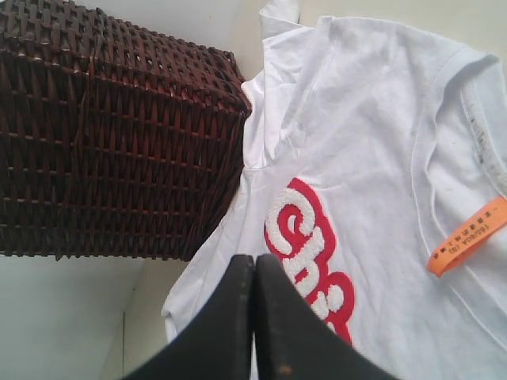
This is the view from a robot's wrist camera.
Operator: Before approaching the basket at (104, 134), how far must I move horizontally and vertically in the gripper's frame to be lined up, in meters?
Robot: The sideways and vertical offset from the gripper's axis to the basket at (104, 134) is 0.162m left and 0.035m down.
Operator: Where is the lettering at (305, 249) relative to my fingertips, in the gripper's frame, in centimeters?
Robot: Move the gripper 4.9cm right, 11.1cm down and 20.6cm forward.
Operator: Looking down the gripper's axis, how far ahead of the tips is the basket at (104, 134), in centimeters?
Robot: I'd say 32.6cm.
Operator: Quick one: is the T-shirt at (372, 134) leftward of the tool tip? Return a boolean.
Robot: False
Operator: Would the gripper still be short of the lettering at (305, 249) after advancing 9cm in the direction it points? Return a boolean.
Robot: True
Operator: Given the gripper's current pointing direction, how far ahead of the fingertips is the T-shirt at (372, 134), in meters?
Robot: 0.189m.
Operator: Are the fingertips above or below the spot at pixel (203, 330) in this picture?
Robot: In the picture, the fingertips are above the spot at pixel (203, 330).
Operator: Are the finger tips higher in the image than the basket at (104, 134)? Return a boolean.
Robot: False.
